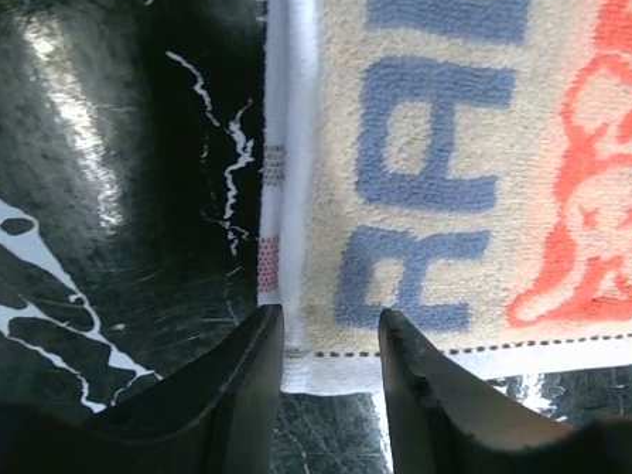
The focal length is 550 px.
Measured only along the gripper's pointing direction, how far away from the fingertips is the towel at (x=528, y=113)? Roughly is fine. 0.04 meters
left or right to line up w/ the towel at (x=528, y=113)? right
